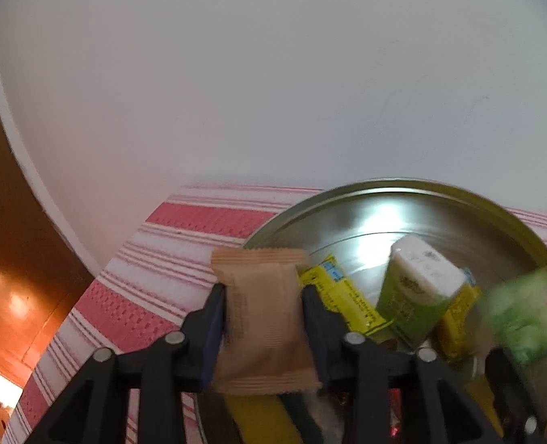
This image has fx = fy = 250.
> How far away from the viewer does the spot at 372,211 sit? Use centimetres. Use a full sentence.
The camera depth at the spot at 372,211 is 21 cm.
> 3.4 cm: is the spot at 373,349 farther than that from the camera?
yep
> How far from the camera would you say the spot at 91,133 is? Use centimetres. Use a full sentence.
The photo places the spot at 91,133 at a depth of 44 cm.
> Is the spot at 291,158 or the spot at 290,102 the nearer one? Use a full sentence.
In the comparison between the spot at 291,158 and the spot at 290,102, the closer to the camera is the spot at 290,102.
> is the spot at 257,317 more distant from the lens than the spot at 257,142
nope
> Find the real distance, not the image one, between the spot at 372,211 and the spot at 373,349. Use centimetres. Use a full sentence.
A string stretched from the spot at 372,211 to the spot at 373,349 would measure 16 cm.
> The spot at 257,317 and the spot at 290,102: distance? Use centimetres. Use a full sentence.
The spot at 290,102 lies at a distance from the spot at 257,317 of about 27 cm.
